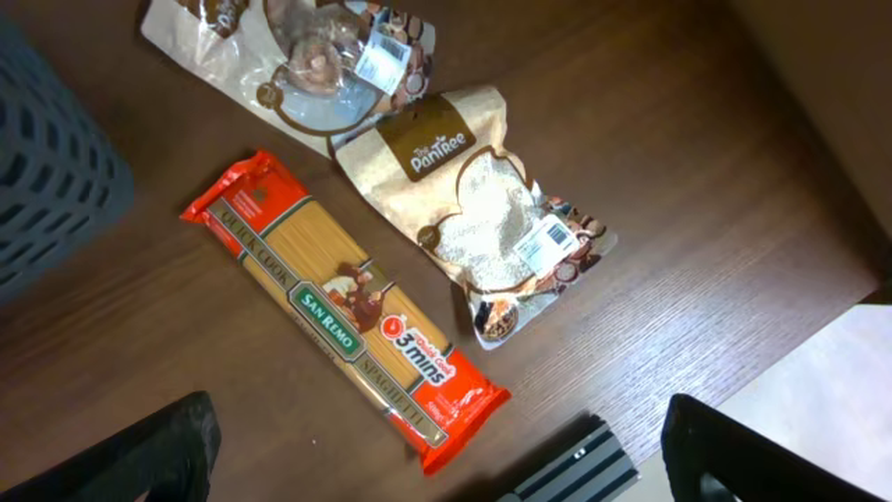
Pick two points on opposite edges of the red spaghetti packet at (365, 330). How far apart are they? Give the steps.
Actual span: about 31.0 cm
Edges: (217, 182), (471, 437)
Span in the image = sqrt((471 - 217)^2 + (437 - 182)^2) = 360 px
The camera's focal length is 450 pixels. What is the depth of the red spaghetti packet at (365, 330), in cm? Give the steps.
Distance = focal length * actual span / span in the image = 450 * 31.0 / 360 = 38.8 cm
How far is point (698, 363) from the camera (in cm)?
43.5
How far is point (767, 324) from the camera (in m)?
0.444
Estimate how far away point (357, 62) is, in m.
0.403
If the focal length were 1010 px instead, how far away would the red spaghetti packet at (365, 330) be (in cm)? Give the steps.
Distance = focal length * actual span / span in the image = 1010 * 31.0 / 360 = 87.0 cm
